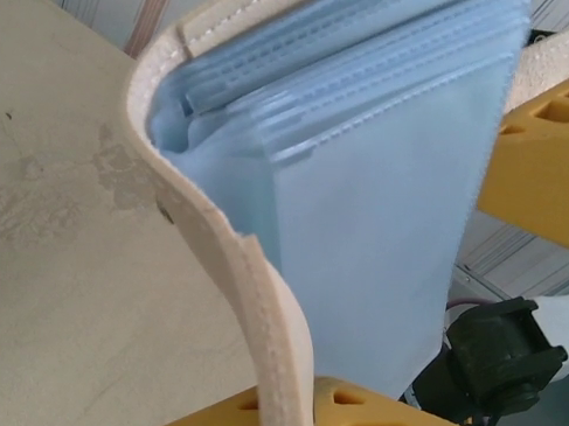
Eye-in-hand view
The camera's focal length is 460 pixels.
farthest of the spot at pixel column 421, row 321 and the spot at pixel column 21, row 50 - the spot at pixel column 21, row 50
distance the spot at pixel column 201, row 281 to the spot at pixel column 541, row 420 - 47.8 cm
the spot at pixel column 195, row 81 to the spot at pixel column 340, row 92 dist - 2.4 cm
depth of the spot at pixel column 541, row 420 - 56.4 cm
